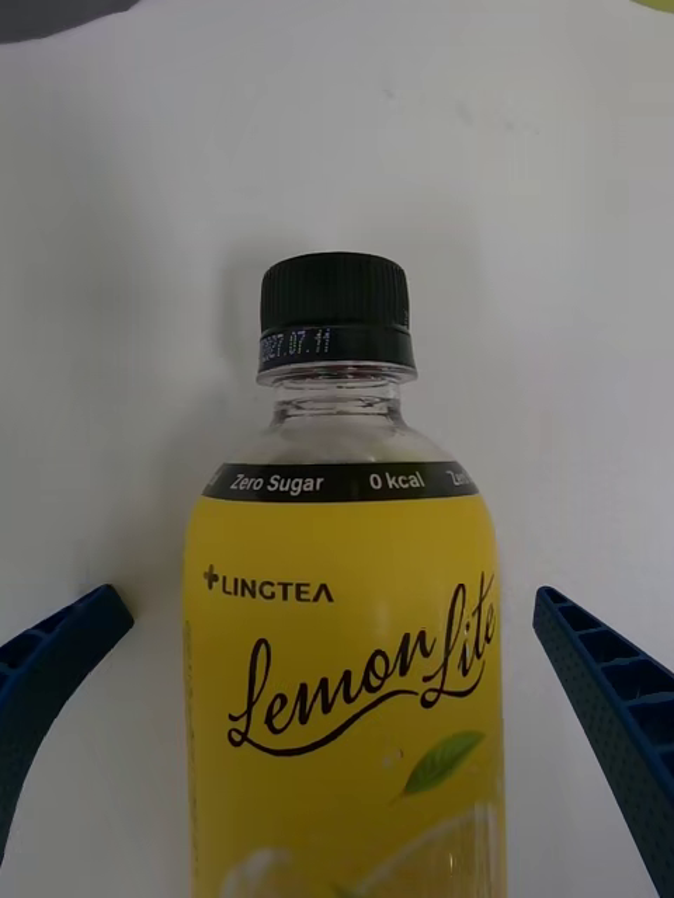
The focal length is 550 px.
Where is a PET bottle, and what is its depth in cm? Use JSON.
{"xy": [346, 660], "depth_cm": 8.3}
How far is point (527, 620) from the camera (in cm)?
15.5
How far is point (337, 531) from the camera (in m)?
0.09
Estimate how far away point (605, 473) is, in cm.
16.1
